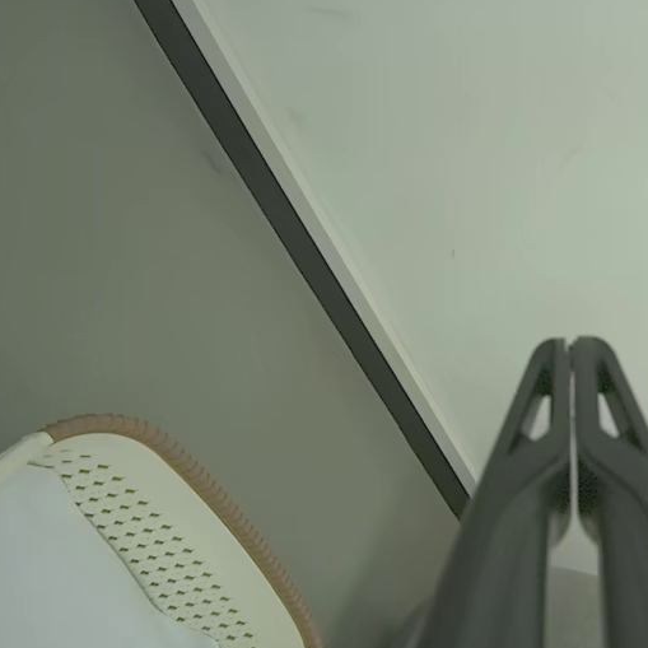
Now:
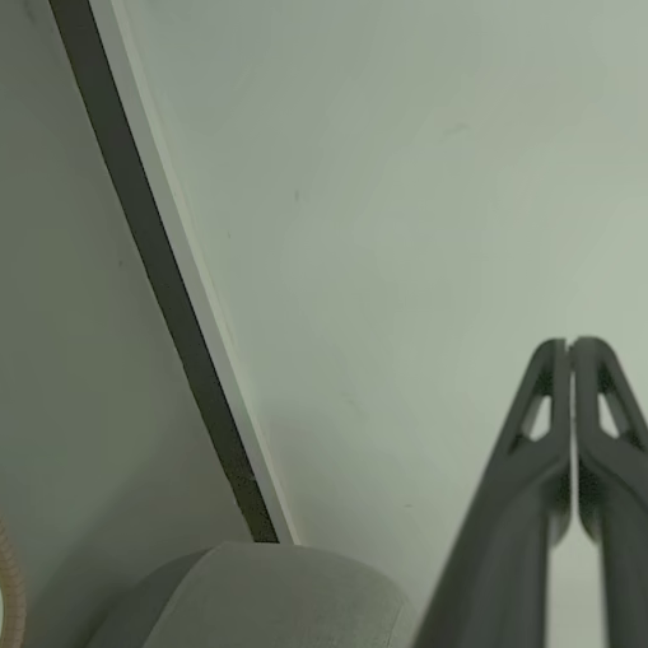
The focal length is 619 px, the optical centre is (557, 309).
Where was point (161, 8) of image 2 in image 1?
[307, 128]
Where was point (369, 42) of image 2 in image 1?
[478, 98]
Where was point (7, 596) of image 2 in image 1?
[306, 639]
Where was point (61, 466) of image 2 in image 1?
[323, 528]
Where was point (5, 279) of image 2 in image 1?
[248, 383]
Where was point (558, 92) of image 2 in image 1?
out of view
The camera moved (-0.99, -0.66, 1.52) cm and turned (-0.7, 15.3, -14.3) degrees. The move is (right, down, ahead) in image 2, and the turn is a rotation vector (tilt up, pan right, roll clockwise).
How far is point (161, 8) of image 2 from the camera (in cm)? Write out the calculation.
Same point in image 1: (307, 128)
Lens distortion: too large to triangulate
Estimated depth ≈ 57.1 cm
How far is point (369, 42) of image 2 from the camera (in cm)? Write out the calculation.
Same point in image 1: (478, 98)
Lens distortion: small
With the camera's turn undone = (478, 98) rotated by (0.7, -15.3, 14.3) degrees = (362, 41)
Parallax in x = 362 − 369 = -7 px, too small to triangulate
Estimated depth ≈ 58.2 cm
